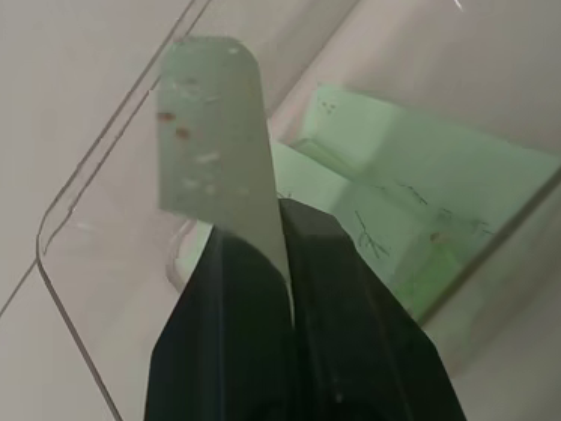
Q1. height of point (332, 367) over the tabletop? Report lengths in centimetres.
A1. about 11.1 cm

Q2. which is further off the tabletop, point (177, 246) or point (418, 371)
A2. point (418, 371)

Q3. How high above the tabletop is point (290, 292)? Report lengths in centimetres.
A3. about 10.7 cm

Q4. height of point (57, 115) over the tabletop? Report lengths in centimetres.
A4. about 0.0 cm

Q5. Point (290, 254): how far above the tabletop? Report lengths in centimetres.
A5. about 10.3 cm

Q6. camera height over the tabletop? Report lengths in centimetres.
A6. about 16.9 cm

